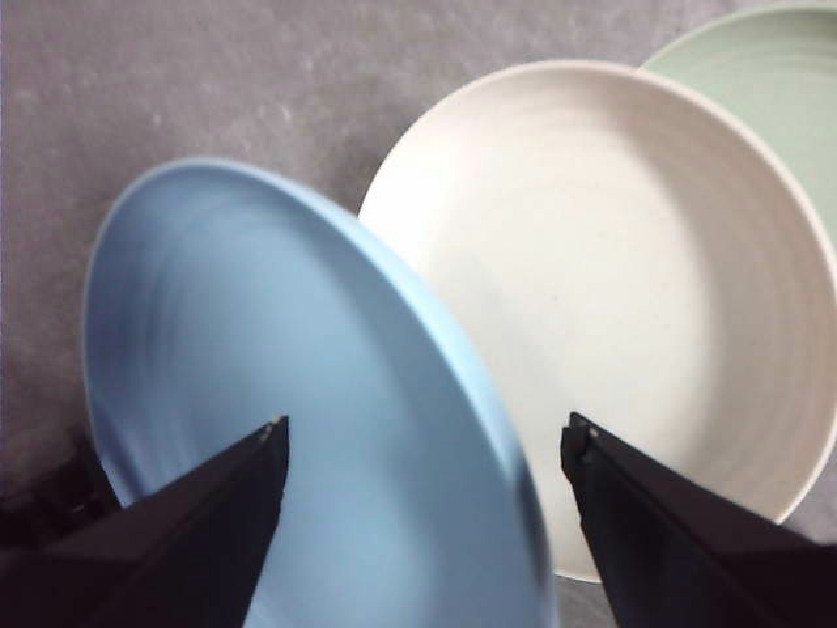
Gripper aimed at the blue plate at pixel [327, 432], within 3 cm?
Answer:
no
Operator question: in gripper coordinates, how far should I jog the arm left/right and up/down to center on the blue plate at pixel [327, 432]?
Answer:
left: 31 mm, down: 28 mm
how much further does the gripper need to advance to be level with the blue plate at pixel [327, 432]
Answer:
about 46 mm
